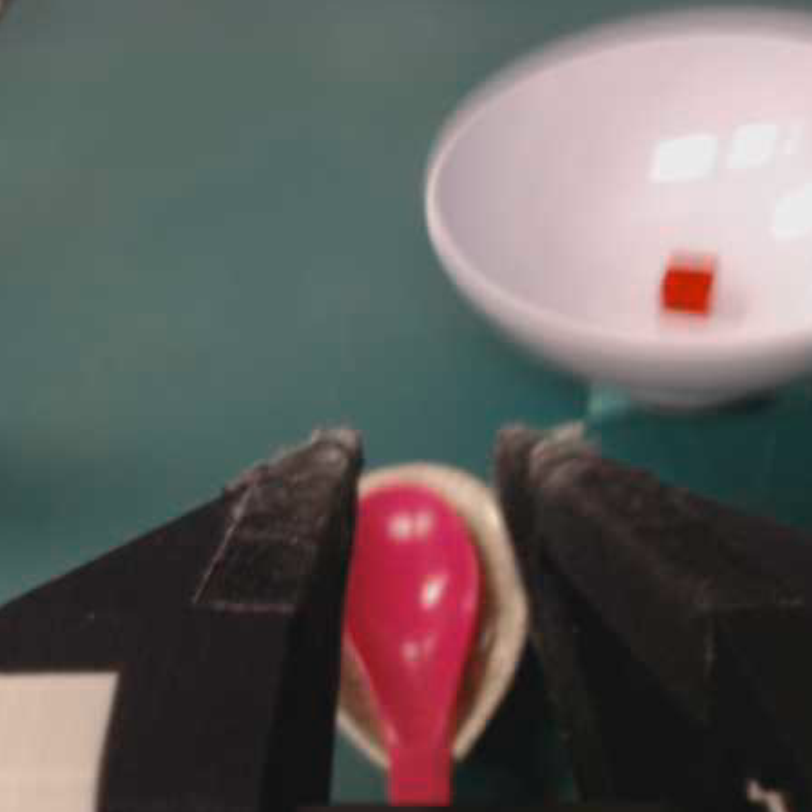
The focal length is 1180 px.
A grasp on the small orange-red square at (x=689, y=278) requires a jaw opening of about 1.4 centimeters.
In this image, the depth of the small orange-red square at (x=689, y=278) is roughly 35.0 centimeters.
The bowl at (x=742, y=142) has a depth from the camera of 38.4 centimeters.
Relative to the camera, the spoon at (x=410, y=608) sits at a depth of 29.5 centimeters.
